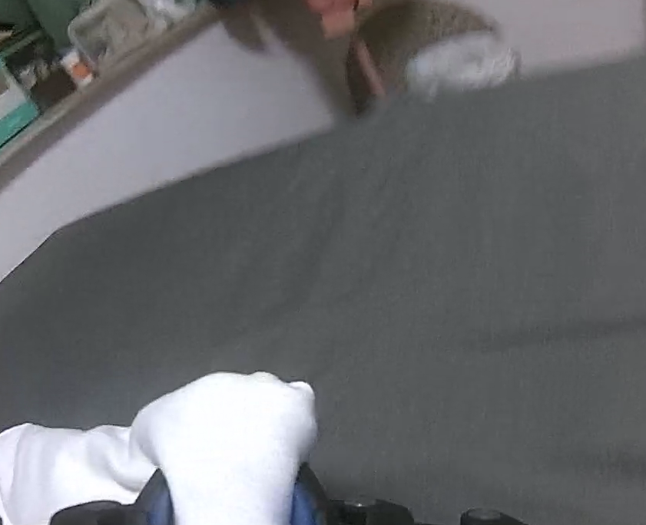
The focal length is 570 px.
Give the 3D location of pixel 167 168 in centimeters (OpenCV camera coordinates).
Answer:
(-28.9, -18.4, 104.7)

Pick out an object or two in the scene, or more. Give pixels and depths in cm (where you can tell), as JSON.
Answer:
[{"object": "grey bed sheet", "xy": [531, 272], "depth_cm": 25.0}, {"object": "white garment", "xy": [232, 464]}]

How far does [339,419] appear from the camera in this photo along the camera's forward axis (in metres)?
0.23

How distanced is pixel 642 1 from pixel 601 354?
149.8 centimetres

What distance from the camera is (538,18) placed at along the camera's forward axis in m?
1.39

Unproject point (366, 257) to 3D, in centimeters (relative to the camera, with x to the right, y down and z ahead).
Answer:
(2.4, -0.3, 32.1)

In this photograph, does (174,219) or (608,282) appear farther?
(174,219)

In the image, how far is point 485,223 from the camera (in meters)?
0.30

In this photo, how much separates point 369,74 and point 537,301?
131.7 centimetres

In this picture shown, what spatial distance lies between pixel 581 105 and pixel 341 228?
7.62 inches

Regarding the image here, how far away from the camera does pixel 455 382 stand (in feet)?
0.71

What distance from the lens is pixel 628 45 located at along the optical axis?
4.369 feet

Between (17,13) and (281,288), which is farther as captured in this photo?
(17,13)

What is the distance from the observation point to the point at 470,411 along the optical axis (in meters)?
0.20

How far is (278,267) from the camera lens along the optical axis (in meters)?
0.36

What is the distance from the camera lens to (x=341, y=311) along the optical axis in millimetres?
290

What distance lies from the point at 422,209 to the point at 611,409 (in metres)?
0.18

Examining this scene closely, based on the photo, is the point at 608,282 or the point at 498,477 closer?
the point at 498,477
